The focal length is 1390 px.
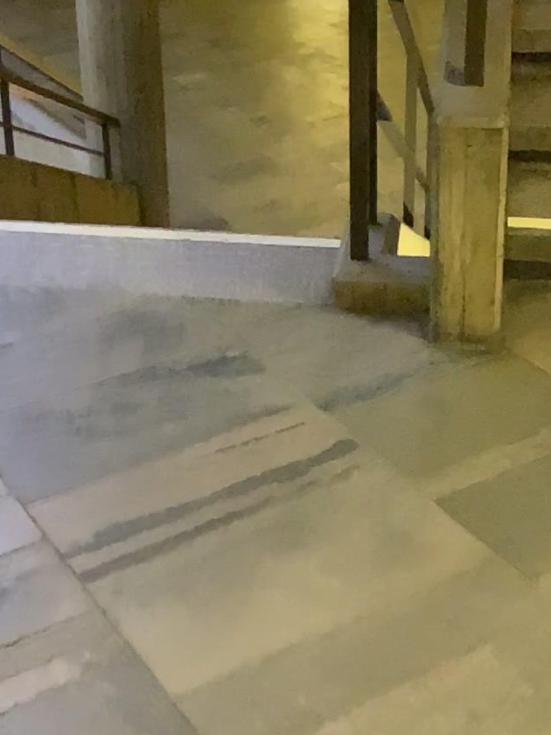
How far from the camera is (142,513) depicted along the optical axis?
241cm

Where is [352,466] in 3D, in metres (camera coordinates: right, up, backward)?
(0.14, -0.17, -2.52)

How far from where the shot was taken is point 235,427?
8.64 feet

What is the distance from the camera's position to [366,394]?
2.72 metres

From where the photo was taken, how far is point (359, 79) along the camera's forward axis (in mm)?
2890

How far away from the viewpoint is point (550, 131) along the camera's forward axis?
335 cm

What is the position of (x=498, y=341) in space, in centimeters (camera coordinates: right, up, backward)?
(46, 5, -287)

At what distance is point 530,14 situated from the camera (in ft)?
11.9

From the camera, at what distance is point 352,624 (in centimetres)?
216

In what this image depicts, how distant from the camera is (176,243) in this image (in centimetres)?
333

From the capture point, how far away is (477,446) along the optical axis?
101 inches

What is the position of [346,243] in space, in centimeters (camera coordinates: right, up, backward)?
(16, 28, -309)
